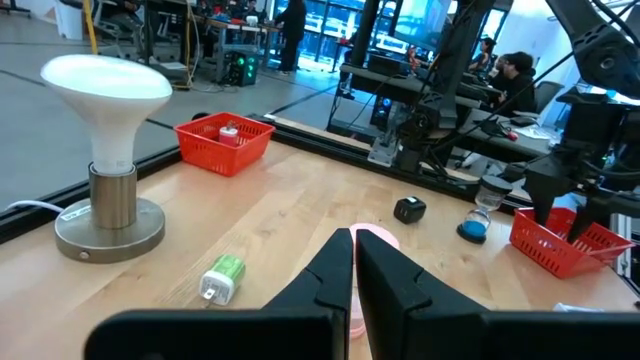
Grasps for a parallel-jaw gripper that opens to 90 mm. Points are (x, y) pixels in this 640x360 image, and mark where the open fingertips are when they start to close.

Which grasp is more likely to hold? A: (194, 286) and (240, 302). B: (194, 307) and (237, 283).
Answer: A

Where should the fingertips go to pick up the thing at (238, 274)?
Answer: [[196, 281], [245, 298]]

